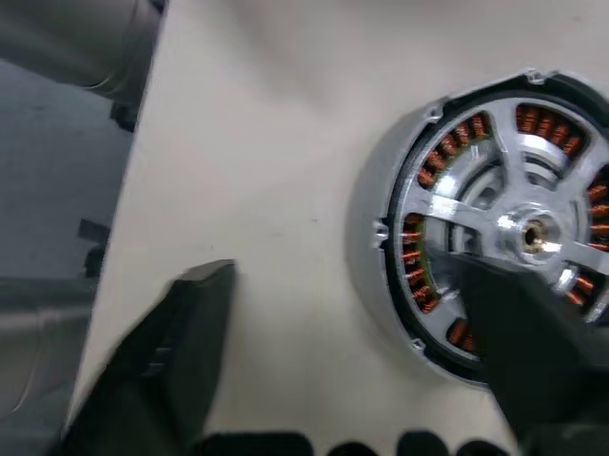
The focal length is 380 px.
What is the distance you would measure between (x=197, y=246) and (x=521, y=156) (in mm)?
95

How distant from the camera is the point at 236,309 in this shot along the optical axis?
110 millimetres

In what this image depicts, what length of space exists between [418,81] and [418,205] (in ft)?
0.161

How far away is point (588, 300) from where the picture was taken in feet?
0.345

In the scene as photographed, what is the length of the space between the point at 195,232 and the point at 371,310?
0.059m

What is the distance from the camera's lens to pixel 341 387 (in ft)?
0.371

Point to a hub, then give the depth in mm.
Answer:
[533,234], 103 mm

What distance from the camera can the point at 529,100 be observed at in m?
0.108

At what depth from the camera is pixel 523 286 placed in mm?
75

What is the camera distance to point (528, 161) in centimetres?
10.6

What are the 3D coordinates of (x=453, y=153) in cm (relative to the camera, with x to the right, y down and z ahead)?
(4.2, -2.0, 10.1)

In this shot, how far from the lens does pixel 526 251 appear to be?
10.1cm

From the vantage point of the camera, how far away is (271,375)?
110 millimetres

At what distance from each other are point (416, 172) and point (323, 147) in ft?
0.105

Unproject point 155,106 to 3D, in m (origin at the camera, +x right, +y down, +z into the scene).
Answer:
(-0.042, -0.036, 0.110)
